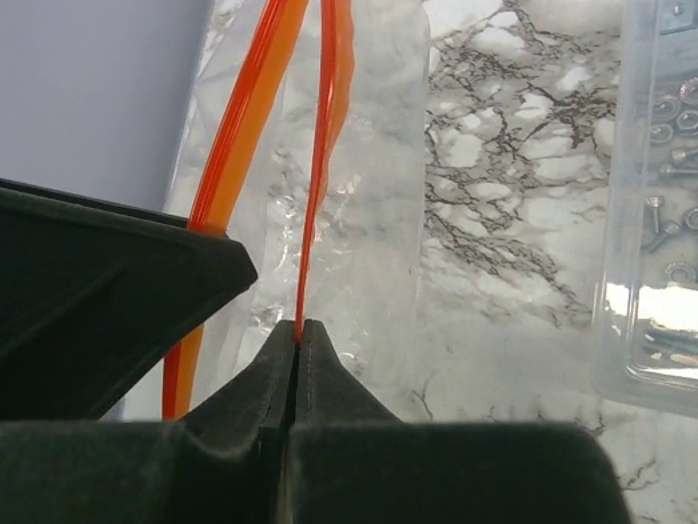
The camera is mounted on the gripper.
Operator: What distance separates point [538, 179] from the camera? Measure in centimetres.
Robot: 28.9 centimetres
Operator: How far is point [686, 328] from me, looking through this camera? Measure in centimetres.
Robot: 23.5 centimetres
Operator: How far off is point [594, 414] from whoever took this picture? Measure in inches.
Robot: 10.0 inches
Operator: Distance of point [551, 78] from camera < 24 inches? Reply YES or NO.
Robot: YES
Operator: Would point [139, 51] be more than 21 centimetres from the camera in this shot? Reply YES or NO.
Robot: YES
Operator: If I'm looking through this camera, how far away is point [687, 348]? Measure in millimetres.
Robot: 233 millimetres
